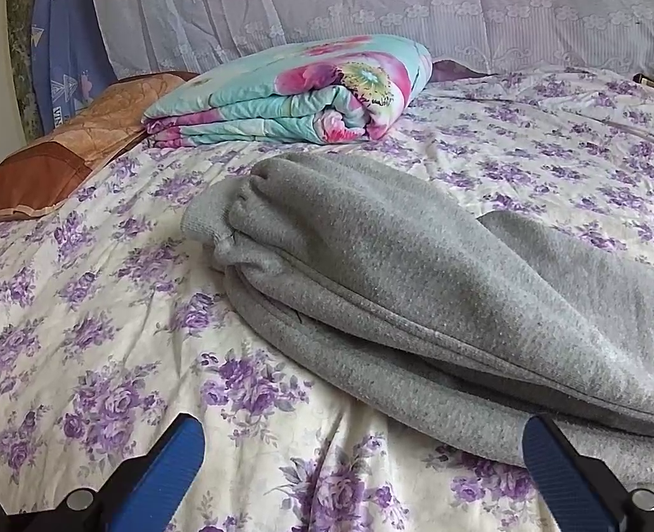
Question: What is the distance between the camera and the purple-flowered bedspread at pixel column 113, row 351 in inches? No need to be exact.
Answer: about 9 in

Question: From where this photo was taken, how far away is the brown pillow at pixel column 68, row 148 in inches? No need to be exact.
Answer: about 22 in

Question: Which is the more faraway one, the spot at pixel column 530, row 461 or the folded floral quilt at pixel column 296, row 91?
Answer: the folded floral quilt at pixel column 296, row 91

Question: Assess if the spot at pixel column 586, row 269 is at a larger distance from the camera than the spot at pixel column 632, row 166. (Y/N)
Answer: N

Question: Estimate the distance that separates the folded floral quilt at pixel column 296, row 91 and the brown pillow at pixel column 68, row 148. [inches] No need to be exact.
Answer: about 16 in

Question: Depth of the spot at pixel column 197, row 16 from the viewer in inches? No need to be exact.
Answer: about 33 in

